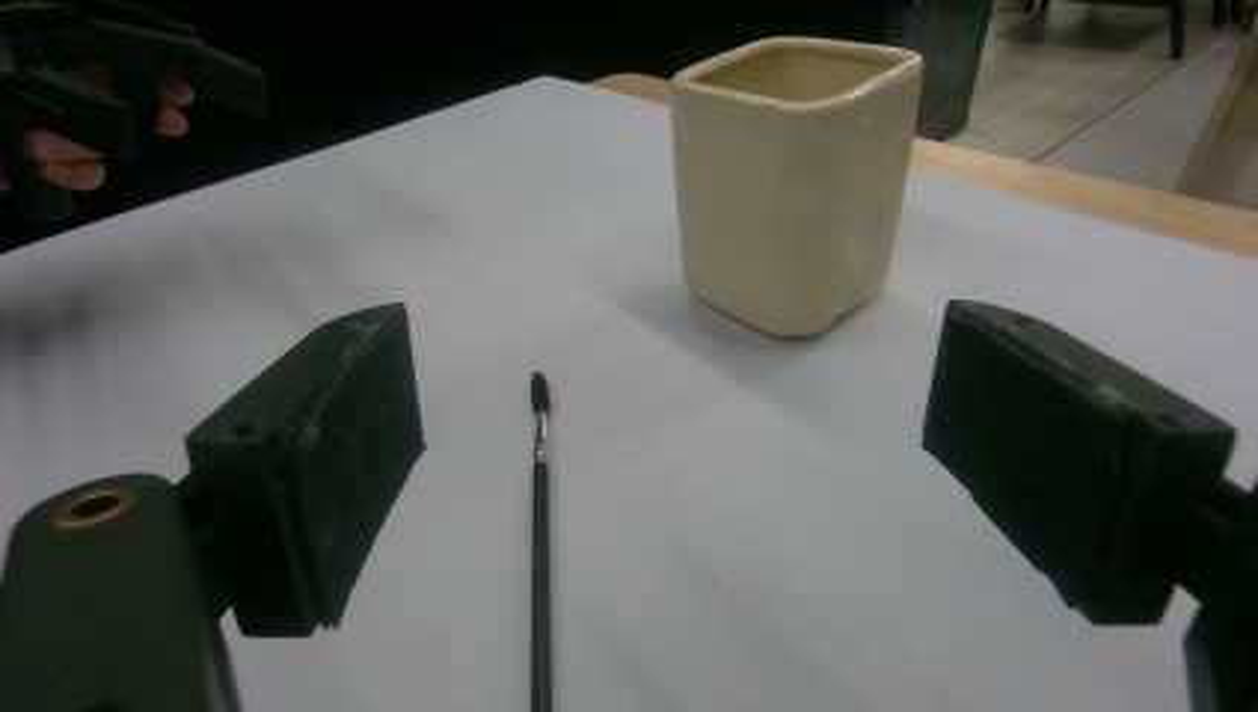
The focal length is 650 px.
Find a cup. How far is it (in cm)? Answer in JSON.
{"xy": [805, 78], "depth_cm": 29.7}
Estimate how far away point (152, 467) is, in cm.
27.7
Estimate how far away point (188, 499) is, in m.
0.067
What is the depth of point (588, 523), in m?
0.227
